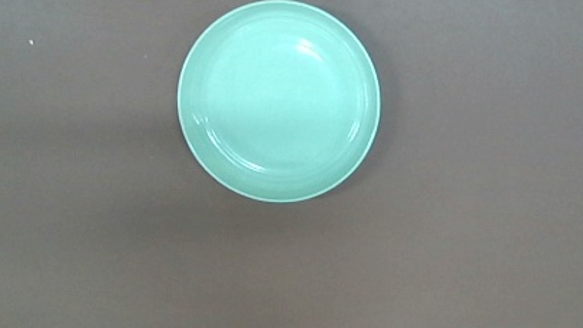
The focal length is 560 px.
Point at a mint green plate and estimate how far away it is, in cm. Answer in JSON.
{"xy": [278, 86], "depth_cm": 55.5}
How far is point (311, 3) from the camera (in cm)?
54.2
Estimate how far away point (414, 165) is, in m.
0.566
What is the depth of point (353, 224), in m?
0.581
